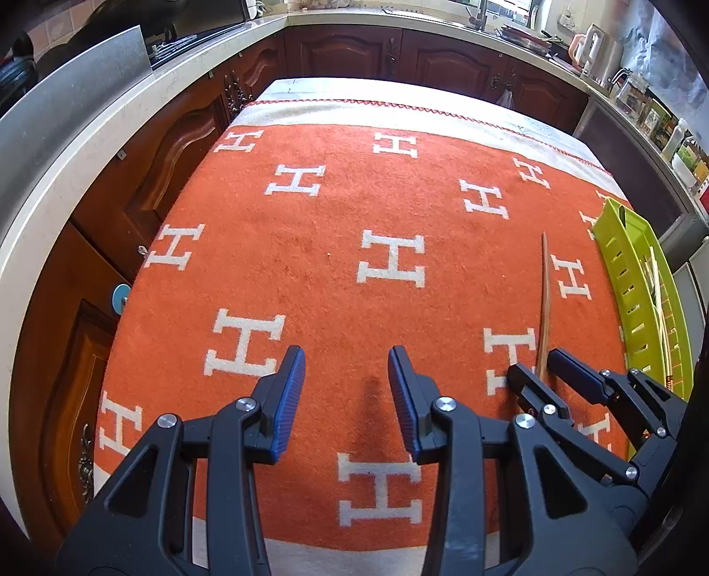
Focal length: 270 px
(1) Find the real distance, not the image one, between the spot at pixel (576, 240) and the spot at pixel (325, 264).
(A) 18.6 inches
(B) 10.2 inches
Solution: B
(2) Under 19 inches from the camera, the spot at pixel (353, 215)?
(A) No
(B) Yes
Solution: B
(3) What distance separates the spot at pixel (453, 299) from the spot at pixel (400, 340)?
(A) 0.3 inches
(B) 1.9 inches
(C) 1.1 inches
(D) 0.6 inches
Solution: B
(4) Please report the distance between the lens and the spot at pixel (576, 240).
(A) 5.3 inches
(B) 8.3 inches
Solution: B
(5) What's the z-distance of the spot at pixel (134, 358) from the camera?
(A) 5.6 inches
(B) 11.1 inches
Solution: A
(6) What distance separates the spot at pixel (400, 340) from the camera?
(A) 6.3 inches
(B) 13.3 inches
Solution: A
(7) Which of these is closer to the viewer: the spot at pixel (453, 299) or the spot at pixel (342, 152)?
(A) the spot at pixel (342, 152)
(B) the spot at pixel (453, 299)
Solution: B
